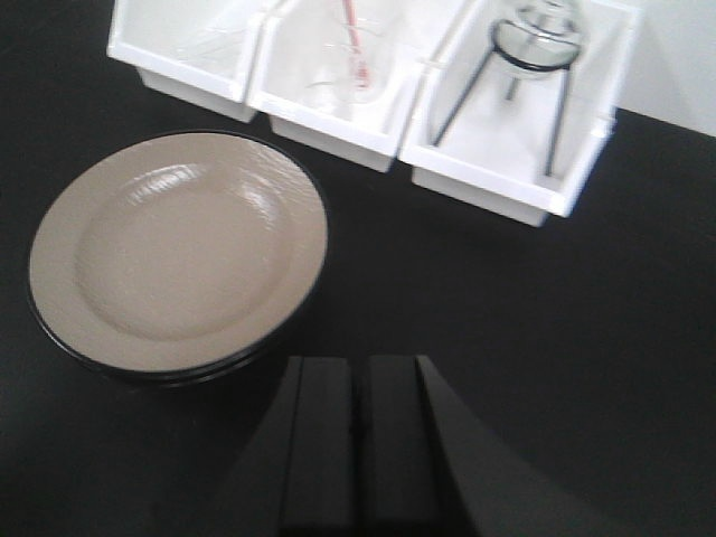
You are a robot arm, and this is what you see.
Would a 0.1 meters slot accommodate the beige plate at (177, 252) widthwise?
no

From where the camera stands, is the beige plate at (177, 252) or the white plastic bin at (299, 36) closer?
the beige plate

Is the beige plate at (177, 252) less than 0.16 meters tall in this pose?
yes

